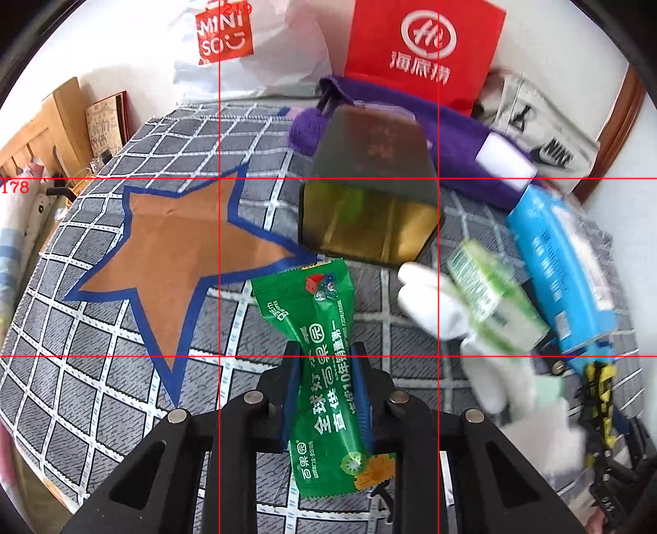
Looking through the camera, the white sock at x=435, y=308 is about 12cm away.
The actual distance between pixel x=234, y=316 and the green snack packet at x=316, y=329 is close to 5cm.
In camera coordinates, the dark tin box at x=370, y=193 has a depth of 12cm.
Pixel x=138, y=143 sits 21cm from the camera.
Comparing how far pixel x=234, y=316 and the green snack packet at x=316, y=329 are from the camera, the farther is pixel x=234, y=316.
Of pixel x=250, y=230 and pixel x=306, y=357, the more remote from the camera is pixel x=250, y=230.
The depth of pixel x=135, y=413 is 10cm.
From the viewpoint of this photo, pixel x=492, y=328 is 11cm away.
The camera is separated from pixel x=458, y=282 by 14cm.
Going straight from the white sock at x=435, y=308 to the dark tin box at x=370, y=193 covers 7cm.
